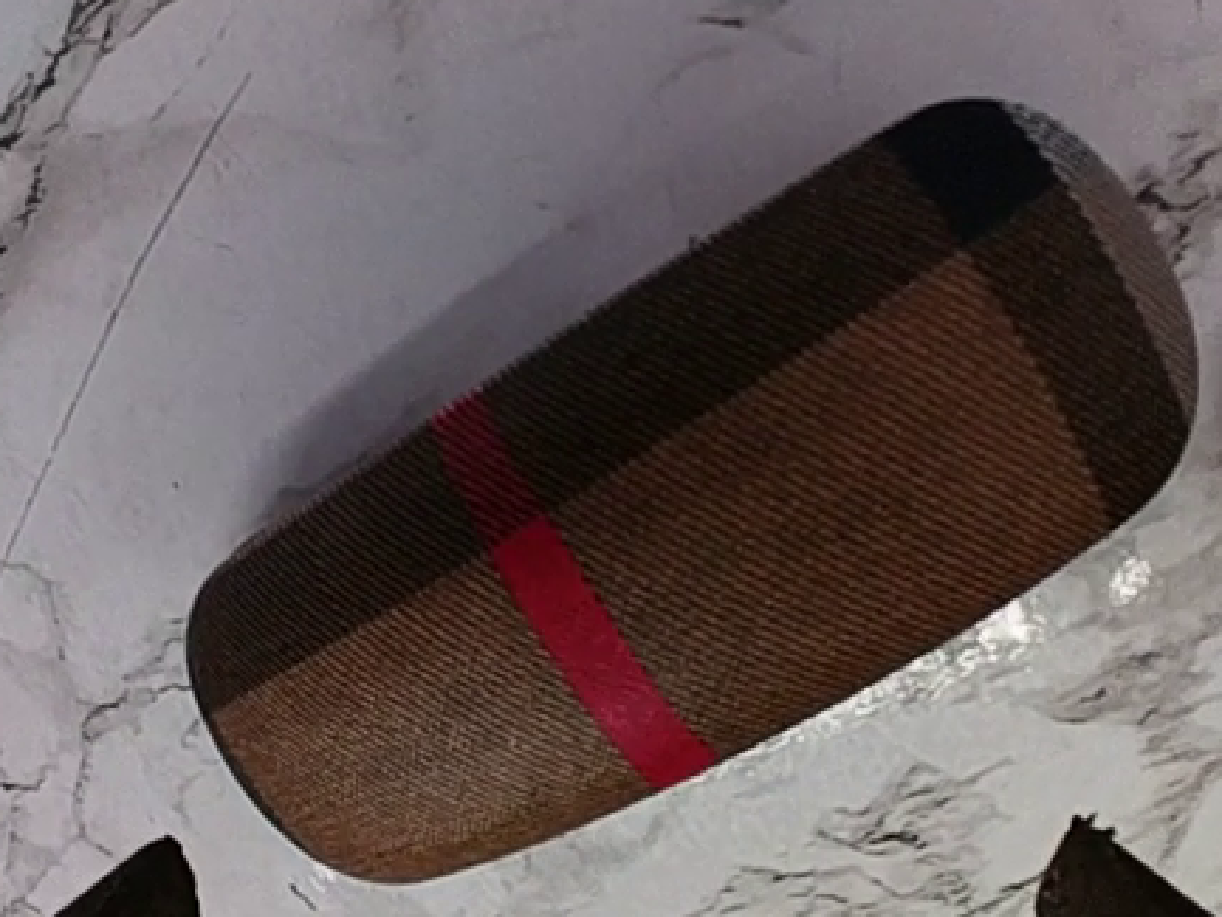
Q: What does the brown case at <845, 427> measure across? A rough figure will do.
A: 6 centimetres.
Q: Along the viewing direction, how far away is the brown case at <845, 427>? A rough figure will do.
A: 11 centimetres.
